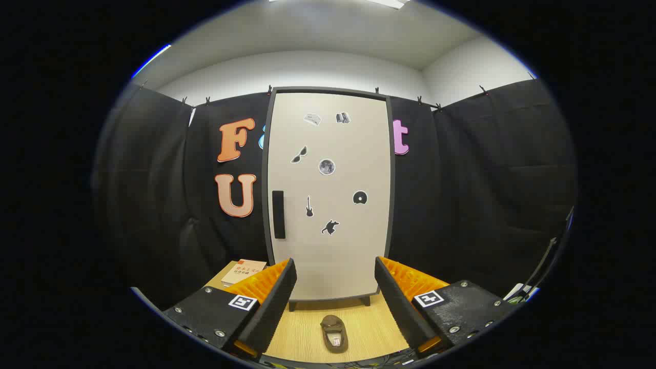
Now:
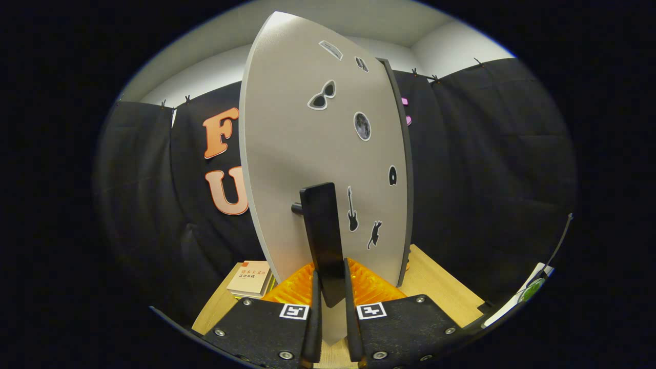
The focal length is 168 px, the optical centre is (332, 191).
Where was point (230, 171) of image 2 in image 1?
[240, 177]
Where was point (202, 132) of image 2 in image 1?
[218, 136]
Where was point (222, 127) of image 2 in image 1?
[237, 135]
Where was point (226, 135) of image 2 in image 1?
[240, 143]
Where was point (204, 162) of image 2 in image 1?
[216, 165]
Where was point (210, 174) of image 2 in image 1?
[220, 176]
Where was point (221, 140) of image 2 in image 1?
[235, 147]
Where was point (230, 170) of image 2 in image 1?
[239, 176]
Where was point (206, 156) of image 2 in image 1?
[219, 159]
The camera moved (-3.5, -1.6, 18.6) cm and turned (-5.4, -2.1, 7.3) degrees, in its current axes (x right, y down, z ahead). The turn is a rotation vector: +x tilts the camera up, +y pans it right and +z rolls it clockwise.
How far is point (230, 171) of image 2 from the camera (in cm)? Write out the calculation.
Match in image 1: (240, 177)
Lens distortion: too large to triangulate
Estimated depth ≈ 62.0 cm
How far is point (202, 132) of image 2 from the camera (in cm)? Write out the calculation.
Match in image 1: (218, 136)
Lens distortion: too large to triangulate
Estimated depth ≈ 57.0 cm
